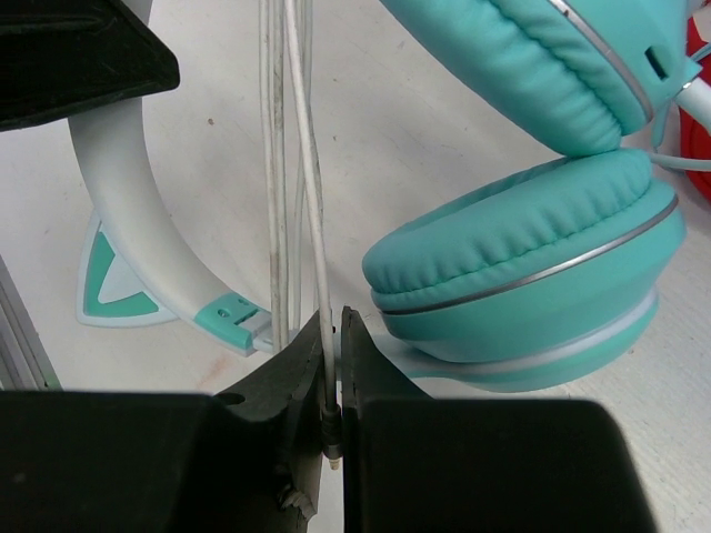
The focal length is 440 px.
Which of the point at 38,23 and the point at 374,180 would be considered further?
the point at 374,180

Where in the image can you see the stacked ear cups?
[522, 255]

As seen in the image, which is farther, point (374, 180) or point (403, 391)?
point (374, 180)

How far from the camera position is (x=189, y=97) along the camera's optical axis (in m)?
0.347

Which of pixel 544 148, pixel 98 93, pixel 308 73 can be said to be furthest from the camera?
pixel 308 73

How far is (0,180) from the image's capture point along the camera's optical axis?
1.263 ft

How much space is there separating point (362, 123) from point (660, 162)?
177 mm

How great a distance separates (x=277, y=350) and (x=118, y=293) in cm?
6.7

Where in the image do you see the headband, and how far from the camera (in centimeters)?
[133, 189], 15.9 centimeters

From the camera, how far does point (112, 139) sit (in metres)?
0.154

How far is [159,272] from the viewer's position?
0.511 ft

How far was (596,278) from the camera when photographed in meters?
0.102

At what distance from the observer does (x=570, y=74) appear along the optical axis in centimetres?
10.3

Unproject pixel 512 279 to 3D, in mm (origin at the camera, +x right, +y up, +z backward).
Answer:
(37, -1, -104)

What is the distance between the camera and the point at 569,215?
0.336 ft

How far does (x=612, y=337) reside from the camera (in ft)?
0.367

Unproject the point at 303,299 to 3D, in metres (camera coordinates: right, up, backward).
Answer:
(-0.033, -0.017, -0.276)

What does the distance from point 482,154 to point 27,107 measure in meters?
0.226

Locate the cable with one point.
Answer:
(314, 200)

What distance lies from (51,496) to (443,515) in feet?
0.084
